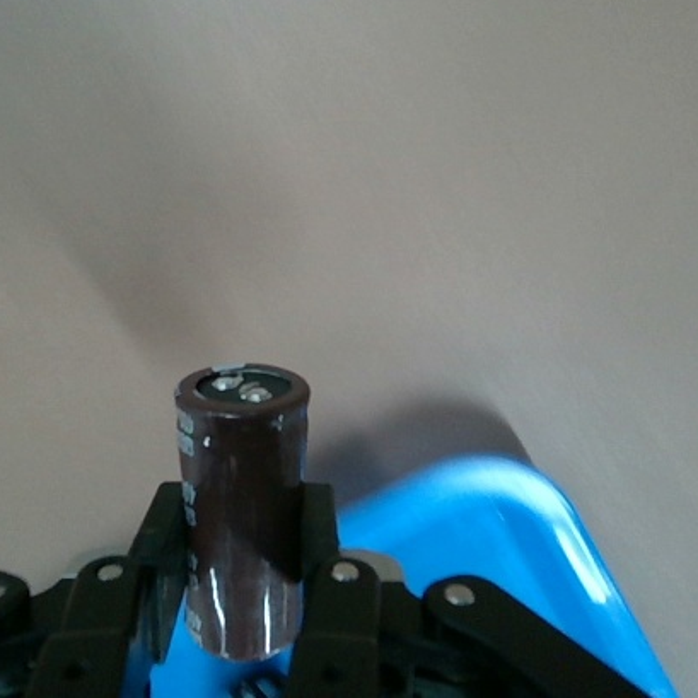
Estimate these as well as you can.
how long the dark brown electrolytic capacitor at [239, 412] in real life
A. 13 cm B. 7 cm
B
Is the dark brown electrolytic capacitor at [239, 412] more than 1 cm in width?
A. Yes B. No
A
